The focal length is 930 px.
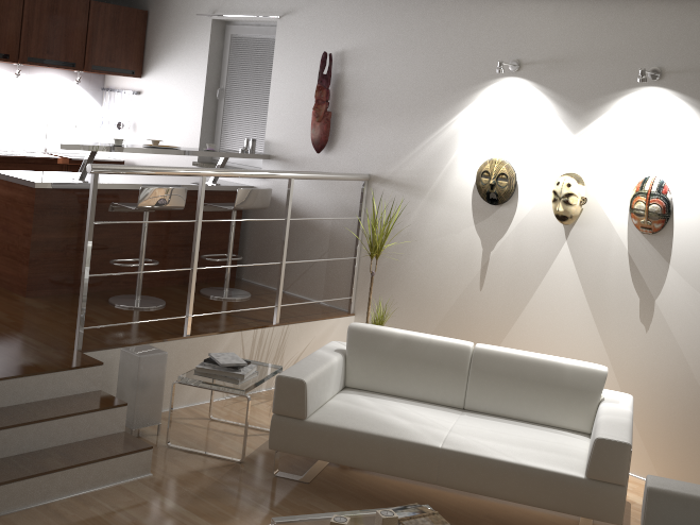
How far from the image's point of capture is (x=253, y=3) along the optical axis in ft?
25.1

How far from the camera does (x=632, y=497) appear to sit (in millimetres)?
5260

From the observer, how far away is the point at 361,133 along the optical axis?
6901 millimetres

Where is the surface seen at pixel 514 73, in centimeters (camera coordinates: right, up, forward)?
(108, 123, 597)

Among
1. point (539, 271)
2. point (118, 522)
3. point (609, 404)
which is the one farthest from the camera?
point (539, 271)

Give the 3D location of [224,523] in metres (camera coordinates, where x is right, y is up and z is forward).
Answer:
(-0.57, -1.19, 4.47)

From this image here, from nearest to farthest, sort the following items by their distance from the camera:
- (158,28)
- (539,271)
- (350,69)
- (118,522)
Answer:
1. (118,522)
2. (539,271)
3. (350,69)
4. (158,28)

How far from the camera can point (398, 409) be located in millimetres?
5056

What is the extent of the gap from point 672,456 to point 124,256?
4007 mm

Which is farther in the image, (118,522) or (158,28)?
(158,28)

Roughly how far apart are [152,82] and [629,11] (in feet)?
15.7

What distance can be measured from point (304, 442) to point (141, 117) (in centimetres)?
485

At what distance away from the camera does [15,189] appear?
21.4 ft

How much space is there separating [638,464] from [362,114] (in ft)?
10.1

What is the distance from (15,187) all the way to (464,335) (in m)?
3.26

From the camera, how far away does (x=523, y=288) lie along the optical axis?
603 cm

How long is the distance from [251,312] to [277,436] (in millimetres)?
1929

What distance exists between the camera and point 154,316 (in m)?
6.31

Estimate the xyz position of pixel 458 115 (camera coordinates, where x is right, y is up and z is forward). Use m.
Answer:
(0.74, 1.01, 6.29)

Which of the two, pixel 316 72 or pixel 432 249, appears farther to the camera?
pixel 316 72

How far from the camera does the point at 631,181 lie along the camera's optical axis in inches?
215

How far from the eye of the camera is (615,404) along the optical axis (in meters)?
4.92

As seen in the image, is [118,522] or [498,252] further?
[498,252]
